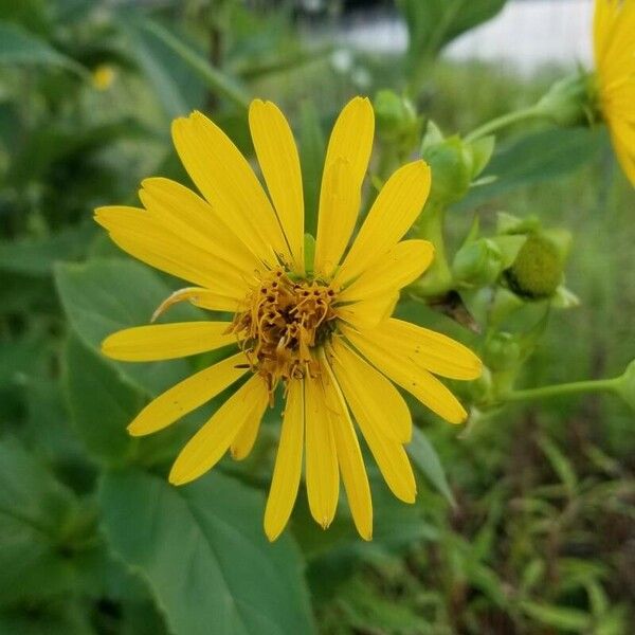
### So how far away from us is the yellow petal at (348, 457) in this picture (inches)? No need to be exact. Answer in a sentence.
The distance from the camera to the yellow petal at (348, 457) is 10 in.

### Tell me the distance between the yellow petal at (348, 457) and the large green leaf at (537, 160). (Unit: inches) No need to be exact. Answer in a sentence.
The yellow petal at (348, 457) and the large green leaf at (537, 160) sit about 4 in from each other.

